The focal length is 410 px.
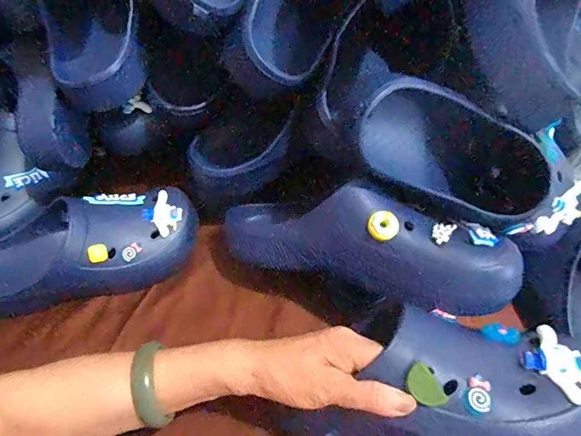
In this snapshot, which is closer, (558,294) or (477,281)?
(477,281)

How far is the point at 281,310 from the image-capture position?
44.4cm

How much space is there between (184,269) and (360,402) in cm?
25.4

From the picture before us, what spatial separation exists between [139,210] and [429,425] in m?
0.345

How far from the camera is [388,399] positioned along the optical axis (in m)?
0.287

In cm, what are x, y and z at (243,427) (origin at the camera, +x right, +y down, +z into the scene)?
(-4.5, 19.9, 38.1)

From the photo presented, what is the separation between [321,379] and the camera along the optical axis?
0.294 m

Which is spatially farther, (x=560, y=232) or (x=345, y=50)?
(x=560, y=232)

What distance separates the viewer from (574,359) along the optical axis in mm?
301

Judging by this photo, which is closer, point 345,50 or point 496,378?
point 496,378

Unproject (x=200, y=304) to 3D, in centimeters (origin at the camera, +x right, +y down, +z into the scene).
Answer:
(-10.2, 9.8, 45.2)

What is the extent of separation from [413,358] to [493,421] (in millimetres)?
59

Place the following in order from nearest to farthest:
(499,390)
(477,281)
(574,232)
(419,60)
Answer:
1. (499,390)
2. (477,281)
3. (419,60)
4. (574,232)

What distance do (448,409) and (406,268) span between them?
0.366 feet

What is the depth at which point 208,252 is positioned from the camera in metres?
0.469

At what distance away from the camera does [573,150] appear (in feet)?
1.827

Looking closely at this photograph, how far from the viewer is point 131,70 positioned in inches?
16.66

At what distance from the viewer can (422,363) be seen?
0.297 m

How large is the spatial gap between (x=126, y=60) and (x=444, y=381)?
0.412 meters

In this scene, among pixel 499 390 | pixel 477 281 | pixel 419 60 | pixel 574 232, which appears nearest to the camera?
pixel 499 390

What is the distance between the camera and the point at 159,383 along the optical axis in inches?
12.05

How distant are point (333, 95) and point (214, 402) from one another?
323mm

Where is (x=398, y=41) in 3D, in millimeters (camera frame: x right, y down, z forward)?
(99, -164, 388)
